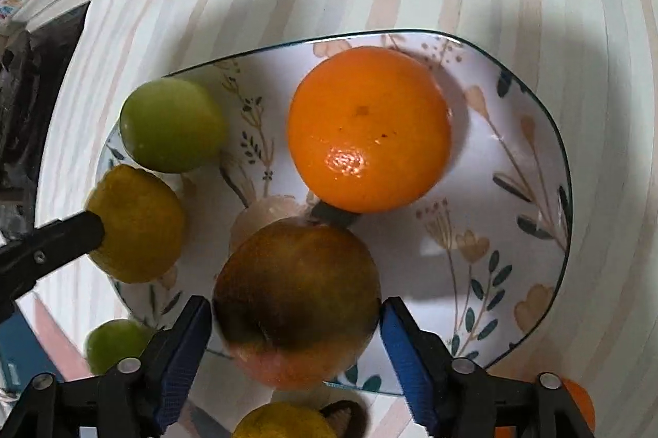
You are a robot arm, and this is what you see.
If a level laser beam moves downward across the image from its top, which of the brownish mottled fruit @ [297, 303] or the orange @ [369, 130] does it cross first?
the orange
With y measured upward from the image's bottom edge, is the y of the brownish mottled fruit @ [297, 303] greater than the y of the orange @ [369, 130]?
no
